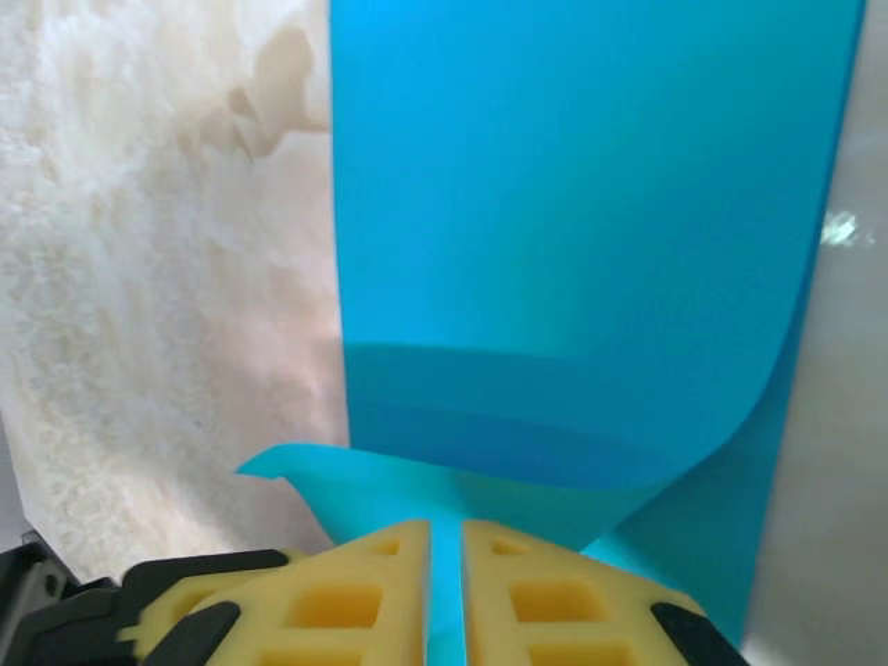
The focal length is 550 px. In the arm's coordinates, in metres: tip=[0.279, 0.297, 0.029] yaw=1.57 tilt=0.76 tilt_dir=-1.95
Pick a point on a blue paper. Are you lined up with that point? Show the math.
Blue paper: at (580, 186)
Where the gripper would land, going straight down: (523, 496)
Offset right in the picture ≈ 0.010 m
Offset up in the picture ≈ 0.060 m
Picture right, in the arm's axes = (cos(yaw), sin(yaw)) = (cos(1.57), sin(1.57)) = (0.001, 1.000)
Picture up, in the arm's axes = (-sin(yaw), cos(yaw)) = (-1.000, 0.001)
Move = offset right × picture right + offset up × picture up = 0.010 × (0.001, 1.000) + 0.060 × (-1.000, 0.001) = (-0.060, 0.010) m
Target = tip + move = (0.279, 0.297) + (-0.060, 0.010) = (0.219, 0.307) m
Distance to move = √((-0.060)² + 0.010²) = 0.061 m
Lined up (within 0.02 m)? 0.061 ≥ 0.02, so no
